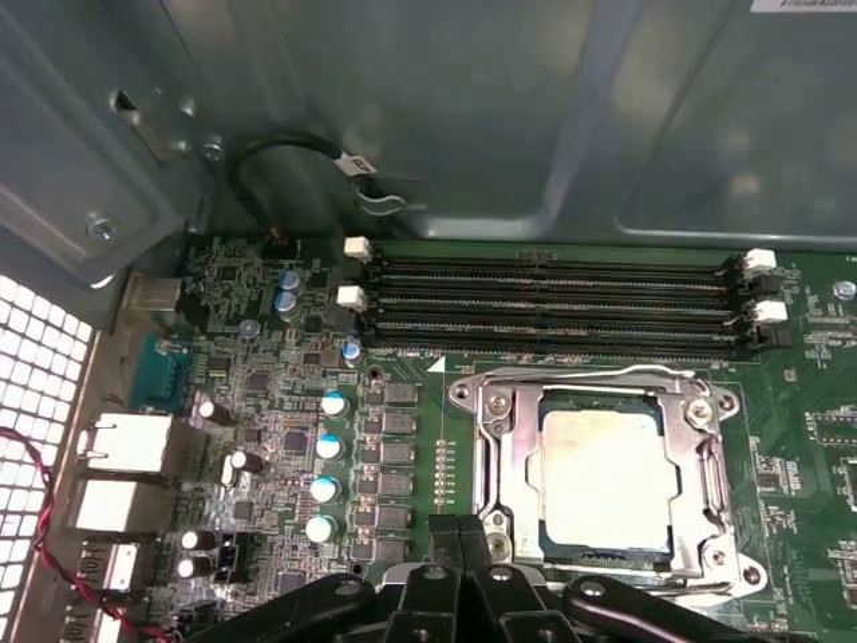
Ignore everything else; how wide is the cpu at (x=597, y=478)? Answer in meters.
Just about 0.046 m.
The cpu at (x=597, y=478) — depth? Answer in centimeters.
About 17.3 cm.
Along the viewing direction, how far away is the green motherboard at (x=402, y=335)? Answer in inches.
I'd estimate 7.8 in.
